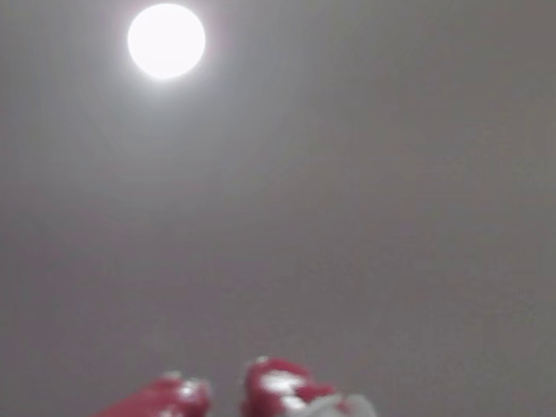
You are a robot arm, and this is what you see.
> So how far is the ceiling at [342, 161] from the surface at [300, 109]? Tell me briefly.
~8.1 cm
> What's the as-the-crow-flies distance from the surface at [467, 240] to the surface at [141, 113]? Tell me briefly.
Around 43.0 cm, point to point.
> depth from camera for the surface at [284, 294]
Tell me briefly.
110.3 cm, roughly.
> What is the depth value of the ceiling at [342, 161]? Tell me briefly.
113.3 cm or so.
